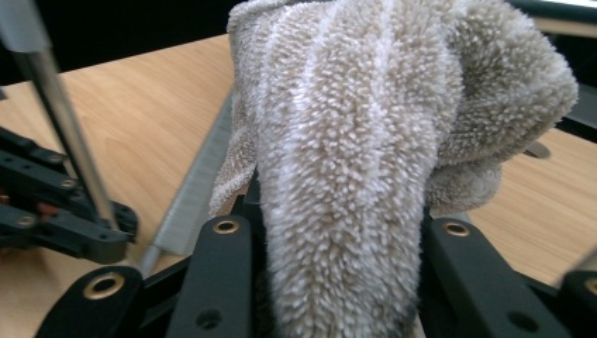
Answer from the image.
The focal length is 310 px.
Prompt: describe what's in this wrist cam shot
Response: A fluffy beige towel with lighter stripes is held between black gripper fingers over a light wood-look table, with another black mechanical part and a blurry rod on the left.

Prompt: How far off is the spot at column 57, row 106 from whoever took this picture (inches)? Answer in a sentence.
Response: It's roughly 4.8 inches from the lens.

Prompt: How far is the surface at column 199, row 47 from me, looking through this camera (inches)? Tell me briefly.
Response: 21.5 inches or so.

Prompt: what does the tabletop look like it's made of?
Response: It looks like wood or a wood-grain laminate.

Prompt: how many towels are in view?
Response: There is one towel in view.

